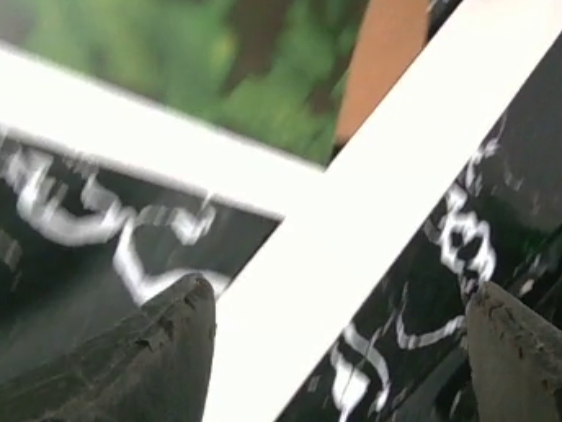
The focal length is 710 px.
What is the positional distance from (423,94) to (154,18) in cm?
10.6

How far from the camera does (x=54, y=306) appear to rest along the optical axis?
7.76 inches

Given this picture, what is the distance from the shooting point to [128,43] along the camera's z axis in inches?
7.47

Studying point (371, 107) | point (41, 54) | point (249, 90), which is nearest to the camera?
point (41, 54)

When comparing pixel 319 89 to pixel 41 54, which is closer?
pixel 41 54

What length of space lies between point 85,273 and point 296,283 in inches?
2.87

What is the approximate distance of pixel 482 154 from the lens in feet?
0.92

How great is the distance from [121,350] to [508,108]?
22.3 cm

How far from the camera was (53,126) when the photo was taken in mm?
185

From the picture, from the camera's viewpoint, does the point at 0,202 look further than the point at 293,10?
No

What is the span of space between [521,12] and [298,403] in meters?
0.17

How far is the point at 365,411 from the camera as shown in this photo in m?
0.28

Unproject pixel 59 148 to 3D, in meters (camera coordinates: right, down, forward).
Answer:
(-0.056, -0.016, 0.188)

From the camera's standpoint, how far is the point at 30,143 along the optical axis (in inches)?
7.24

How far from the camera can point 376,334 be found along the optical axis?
27.0 cm

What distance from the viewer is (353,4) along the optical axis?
0.23 metres

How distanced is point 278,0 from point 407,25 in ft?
0.18

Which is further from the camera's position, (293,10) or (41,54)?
(293,10)

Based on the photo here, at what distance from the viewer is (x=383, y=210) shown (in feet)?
0.84

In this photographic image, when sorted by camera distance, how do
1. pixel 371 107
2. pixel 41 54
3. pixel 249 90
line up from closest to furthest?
pixel 41 54 → pixel 249 90 → pixel 371 107

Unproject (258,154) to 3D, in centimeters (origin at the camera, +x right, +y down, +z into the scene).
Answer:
(-0.6, -1.7, 22.1)

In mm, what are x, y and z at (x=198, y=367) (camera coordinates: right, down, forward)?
(-15, 30, 136)
